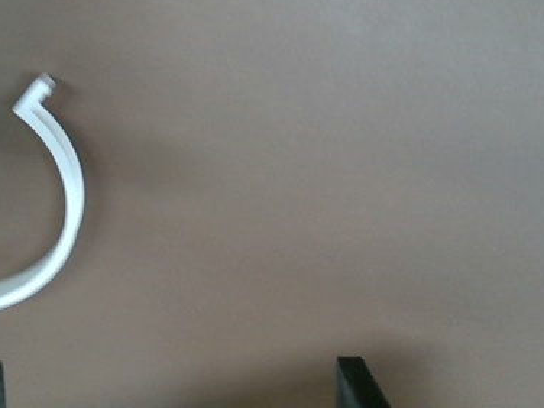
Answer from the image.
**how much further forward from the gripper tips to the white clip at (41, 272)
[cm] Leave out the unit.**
20.8

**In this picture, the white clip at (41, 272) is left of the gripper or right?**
left

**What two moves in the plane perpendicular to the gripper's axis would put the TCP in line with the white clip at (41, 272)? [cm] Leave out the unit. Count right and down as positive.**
[-10.2, 3.2]

